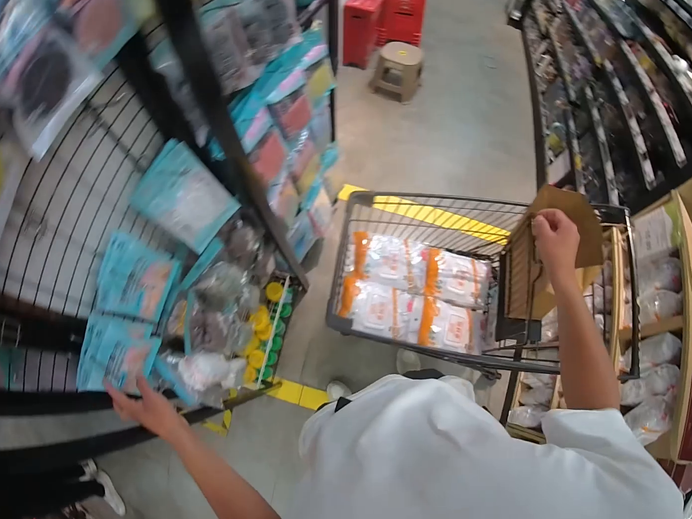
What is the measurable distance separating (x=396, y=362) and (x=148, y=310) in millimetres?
1049

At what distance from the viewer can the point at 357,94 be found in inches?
69.25

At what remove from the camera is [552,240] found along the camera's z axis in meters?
0.386

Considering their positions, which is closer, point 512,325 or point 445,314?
point 512,325

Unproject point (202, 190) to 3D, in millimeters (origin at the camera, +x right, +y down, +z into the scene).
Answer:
(-261, -122, 498)

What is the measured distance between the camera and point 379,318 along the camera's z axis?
34.19 inches

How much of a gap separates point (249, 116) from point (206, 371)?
0.528m

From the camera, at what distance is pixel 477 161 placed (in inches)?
76.94

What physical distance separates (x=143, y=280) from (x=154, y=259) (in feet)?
0.138

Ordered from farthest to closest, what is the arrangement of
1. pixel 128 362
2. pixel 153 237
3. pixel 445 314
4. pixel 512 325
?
pixel 445 314 → pixel 512 325 → pixel 153 237 → pixel 128 362

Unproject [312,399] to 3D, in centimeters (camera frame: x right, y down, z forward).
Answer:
(-16.2, 61.8, 125.5)

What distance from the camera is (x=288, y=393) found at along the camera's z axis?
4.189ft

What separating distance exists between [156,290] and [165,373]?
0.170m

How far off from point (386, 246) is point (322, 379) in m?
0.695

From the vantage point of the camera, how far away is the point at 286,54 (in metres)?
0.600

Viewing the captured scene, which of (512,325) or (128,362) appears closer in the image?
(128,362)

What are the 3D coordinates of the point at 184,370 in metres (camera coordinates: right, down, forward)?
(-0.333, 0.221, 0.530)

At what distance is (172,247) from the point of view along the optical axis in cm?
55.8

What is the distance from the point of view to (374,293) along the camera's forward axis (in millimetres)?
890

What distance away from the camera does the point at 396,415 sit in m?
0.373

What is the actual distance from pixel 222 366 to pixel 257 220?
1.116 ft

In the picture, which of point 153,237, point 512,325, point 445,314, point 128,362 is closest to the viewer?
point 128,362
